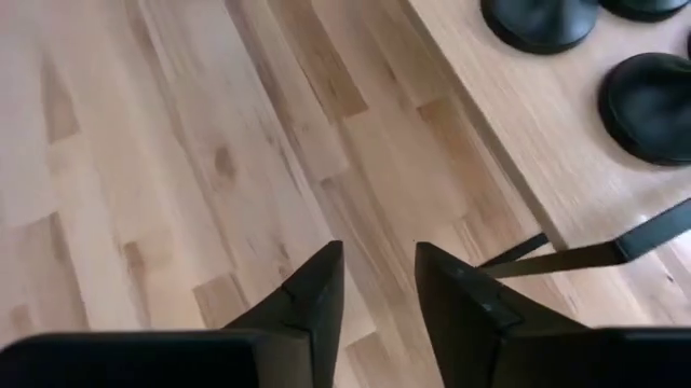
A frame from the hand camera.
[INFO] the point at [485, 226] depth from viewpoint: 33 cm
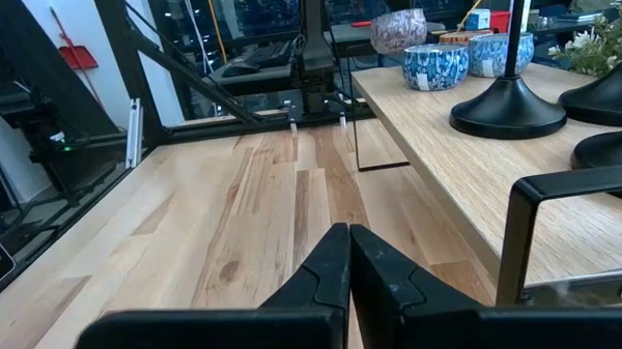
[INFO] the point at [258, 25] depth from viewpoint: 352 cm
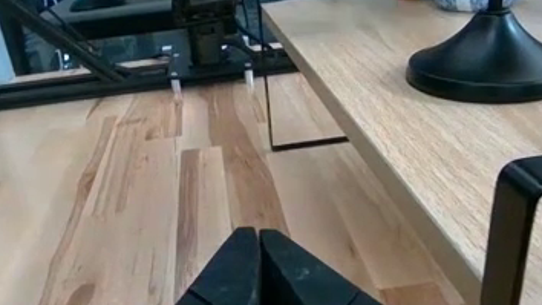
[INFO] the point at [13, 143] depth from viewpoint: 59 cm
